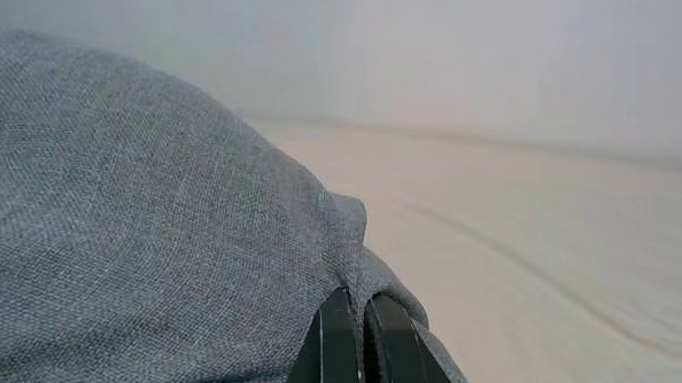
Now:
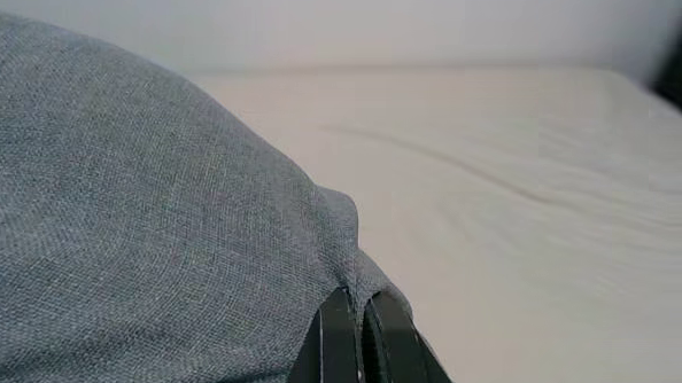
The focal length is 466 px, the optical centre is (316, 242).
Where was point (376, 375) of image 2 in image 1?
on the gripper
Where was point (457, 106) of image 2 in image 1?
[570, 195]
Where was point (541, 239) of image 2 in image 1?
out of view
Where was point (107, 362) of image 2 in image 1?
moved
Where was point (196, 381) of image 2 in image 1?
moved
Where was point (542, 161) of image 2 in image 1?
[664, 283]
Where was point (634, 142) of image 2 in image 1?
out of view
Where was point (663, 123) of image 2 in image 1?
out of view
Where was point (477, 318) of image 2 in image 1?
out of view
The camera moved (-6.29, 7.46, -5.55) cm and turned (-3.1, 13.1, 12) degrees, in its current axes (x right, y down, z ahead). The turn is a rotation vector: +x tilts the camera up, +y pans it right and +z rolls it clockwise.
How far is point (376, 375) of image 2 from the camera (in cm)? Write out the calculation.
In image 1: it moves with the camera, so can't triangulate
Estimated depth ~ 8.0 cm
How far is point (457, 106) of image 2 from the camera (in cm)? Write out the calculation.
In image 1: (570, 195)
Lens distortion: small
Without the rotation = (570, 195) rotated by (3.1, -13.1, -12) degrees = (431, 137)
Shift in y = 137 - 106 = 31 px
Pixels from centre = 137 - 242 = -105 px
Depth = (focal length * move down - pixels from centre * move ahead) / shift = (466 * 7.46 - (-105) * (-5.55)) / 31 = (3476.36 - 582.75) / 31 = 2893.61 / 31 = 93.3 cm
